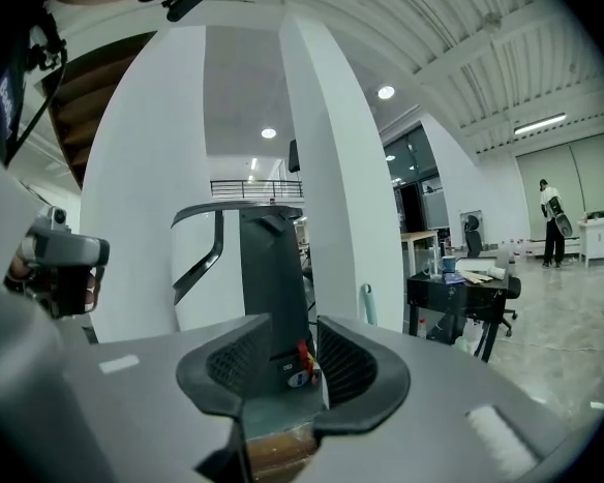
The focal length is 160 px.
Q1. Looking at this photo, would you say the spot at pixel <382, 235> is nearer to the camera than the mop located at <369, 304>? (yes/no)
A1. No.

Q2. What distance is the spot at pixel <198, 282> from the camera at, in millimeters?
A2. About 592 millimeters.

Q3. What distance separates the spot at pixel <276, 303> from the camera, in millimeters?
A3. About 715 millimeters.

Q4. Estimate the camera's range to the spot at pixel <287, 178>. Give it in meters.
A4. About 6.916 meters.

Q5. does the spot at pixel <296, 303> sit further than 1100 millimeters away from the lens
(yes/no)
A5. No.

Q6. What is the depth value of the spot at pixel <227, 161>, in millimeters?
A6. About 6043 millimeters.

